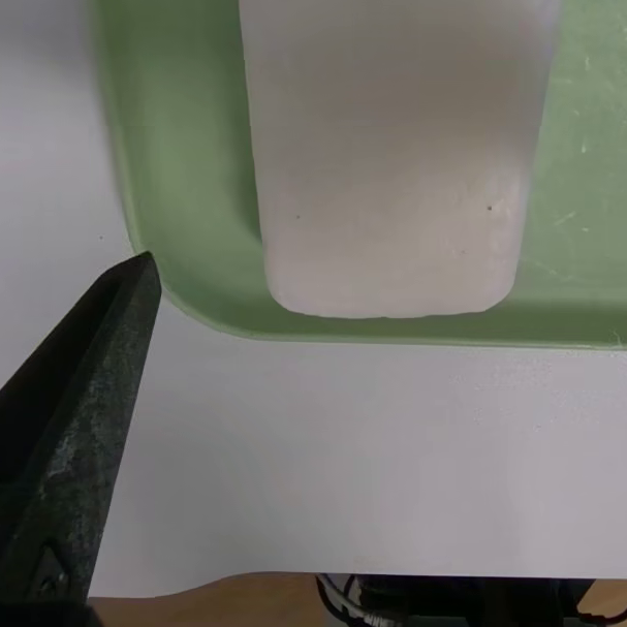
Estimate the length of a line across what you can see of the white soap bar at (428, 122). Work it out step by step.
Actual span ≈ 5.8 cm
Edge pixels: (250, 122), (539, 122)
Span in pixels = 539 - 250 = 289 px
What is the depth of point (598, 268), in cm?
18.6
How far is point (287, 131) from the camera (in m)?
0.134
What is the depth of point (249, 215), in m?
0.176
